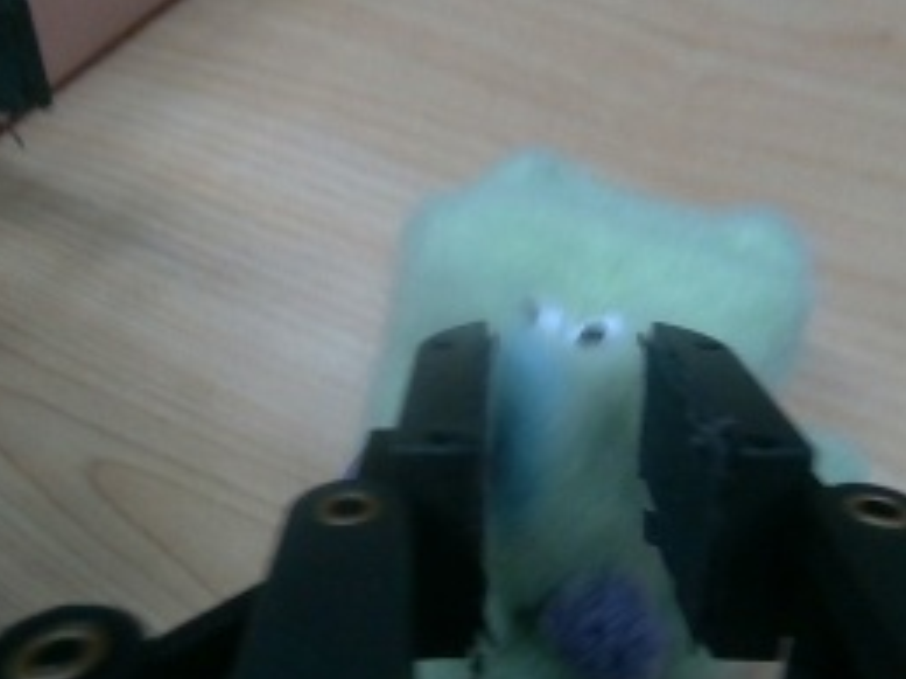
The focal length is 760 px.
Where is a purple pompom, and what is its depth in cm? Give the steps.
Position in the image: (599, 617)
Edge pixels: (568, 660), (650, 605)
Apparent span = √((650 − 568)² + (660 − 605)²) = 99 px
True span ≈ 1.1 cm
Depth = focal length × true span ÷ apparent span = 760 × 1.1 ÷ 99 = 8.4 cm
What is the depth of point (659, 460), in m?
0.085
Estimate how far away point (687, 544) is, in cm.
7.6
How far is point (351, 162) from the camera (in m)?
0.210
